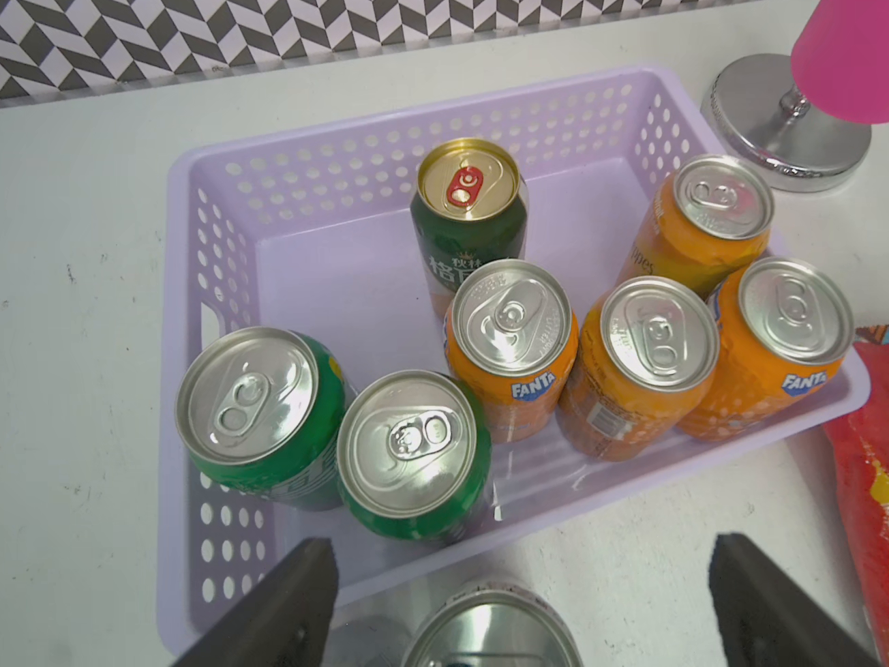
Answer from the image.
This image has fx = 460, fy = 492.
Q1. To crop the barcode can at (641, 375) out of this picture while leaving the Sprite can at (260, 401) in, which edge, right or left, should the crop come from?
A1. Right.

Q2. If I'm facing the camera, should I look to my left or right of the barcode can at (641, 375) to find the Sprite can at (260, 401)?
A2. Right.

